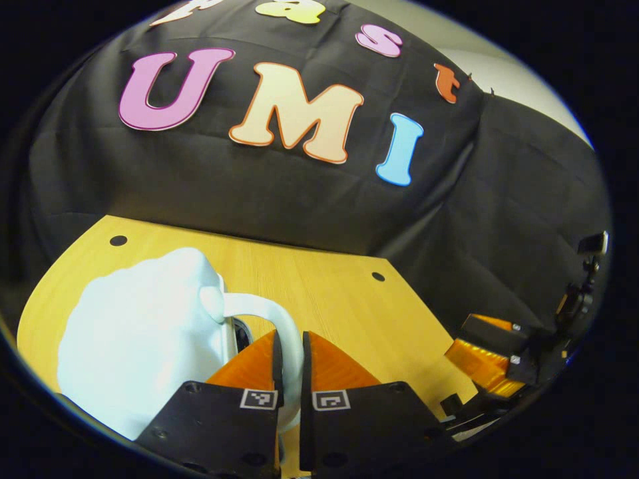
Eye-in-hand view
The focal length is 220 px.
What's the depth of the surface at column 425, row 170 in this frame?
74.1 cm
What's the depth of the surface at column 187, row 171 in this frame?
46.3 cm
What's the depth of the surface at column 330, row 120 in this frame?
51.3 cm
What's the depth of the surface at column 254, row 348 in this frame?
10.3 cm
